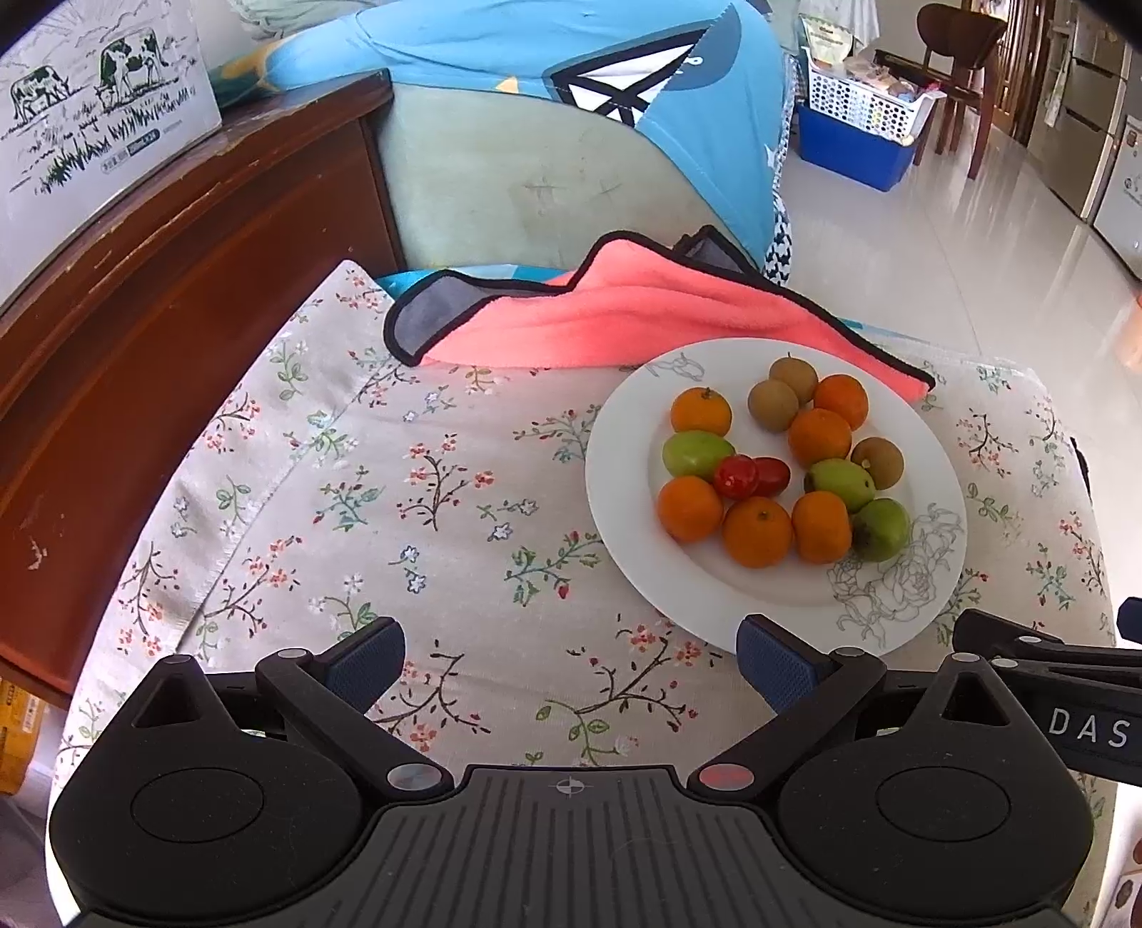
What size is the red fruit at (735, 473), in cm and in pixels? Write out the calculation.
Actual size ~ 2.0 cm
Edges: (735, 455), (735, 500)
Size in the image = 500 - 455 = 45 px
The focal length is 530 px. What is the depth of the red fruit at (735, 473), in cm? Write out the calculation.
Distance = focal length * actual size / size in the image = 530 * 2.0 / 45 = 23.6 cm
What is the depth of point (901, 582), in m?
0.213
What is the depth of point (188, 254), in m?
0.224
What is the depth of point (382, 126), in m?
0.344
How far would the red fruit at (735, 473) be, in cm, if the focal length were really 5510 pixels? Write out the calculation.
Distance = focal length * actual size / size in the image = 5510 * 2.0 / 45 = 244.9 cm
